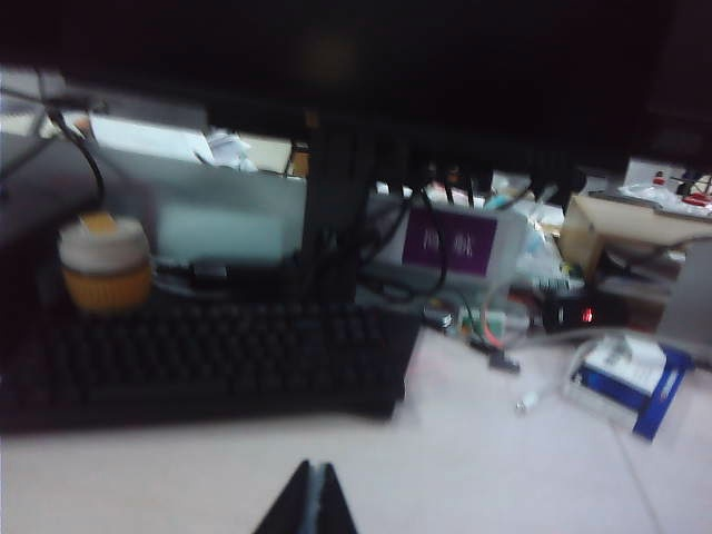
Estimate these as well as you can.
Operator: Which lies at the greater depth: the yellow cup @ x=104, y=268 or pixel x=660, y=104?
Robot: pixel x=660, y=104
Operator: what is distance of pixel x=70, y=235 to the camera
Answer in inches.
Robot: 20.4
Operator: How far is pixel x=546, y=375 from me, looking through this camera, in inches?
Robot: 23.9
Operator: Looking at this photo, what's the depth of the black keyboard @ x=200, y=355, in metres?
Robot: 0.490
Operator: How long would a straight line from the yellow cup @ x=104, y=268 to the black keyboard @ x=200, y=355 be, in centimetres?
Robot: 13.8
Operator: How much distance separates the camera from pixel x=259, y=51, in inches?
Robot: 17.3
